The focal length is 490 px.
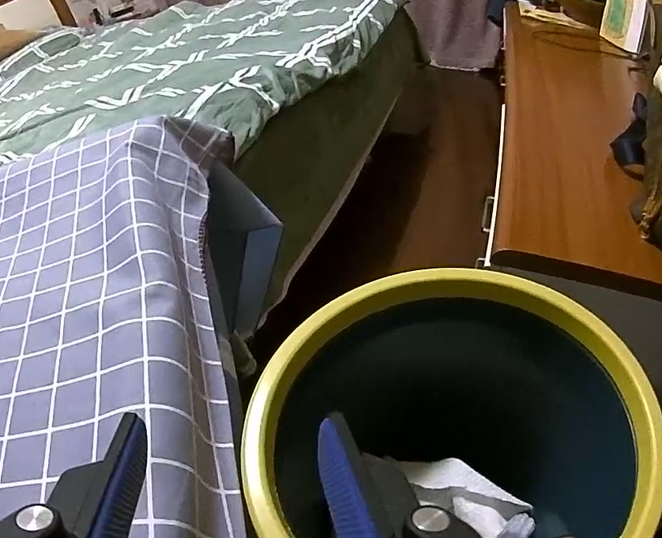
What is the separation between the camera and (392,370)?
0.330 metres

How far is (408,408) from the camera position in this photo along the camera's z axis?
13.72 inches

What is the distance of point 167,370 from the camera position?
21.2 centimetres

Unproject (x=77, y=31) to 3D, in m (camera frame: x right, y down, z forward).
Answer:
(-1.291, -1.332, 2.138)

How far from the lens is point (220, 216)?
47.4cm

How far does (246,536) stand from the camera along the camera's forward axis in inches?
7.73

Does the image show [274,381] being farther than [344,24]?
No

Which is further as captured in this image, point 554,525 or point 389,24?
point 389,24

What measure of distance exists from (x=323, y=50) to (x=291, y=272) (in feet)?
1.875

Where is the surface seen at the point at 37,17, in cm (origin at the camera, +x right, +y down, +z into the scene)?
(-165.3, -157.5, 224.0)

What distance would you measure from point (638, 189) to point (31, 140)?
1236 mm

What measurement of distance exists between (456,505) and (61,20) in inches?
126.46

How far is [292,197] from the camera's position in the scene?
1032mm

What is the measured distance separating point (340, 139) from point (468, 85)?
1.594 metres

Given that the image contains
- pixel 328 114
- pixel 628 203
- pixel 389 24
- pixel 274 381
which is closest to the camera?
pixel 274 381

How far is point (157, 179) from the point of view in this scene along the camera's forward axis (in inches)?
13.69

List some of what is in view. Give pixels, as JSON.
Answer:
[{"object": "yellow-rimmed bin", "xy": [655, 422]}]

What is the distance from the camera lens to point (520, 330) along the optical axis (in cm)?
30.5
